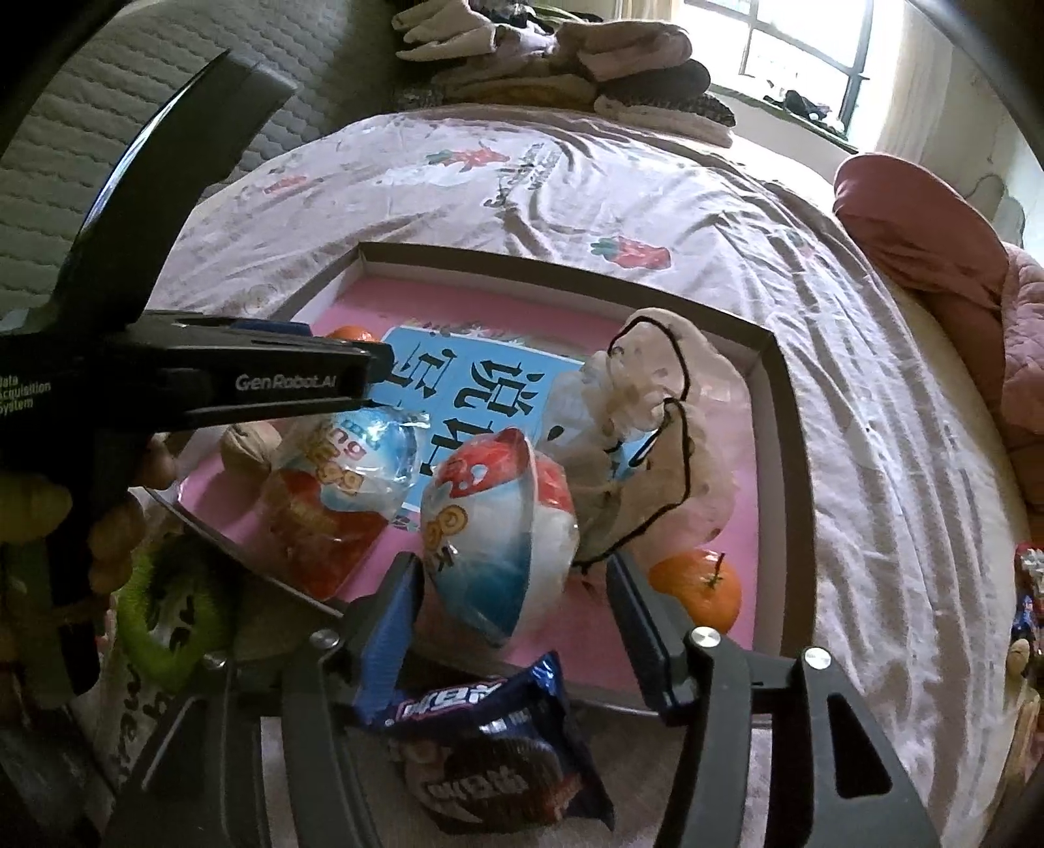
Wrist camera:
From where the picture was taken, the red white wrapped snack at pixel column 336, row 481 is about 0.12 m away.
